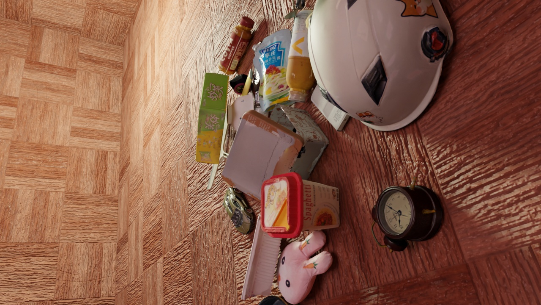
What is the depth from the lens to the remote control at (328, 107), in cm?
77.0
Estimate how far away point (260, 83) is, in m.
0.980
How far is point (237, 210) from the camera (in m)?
1.027
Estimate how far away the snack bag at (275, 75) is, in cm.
92.8
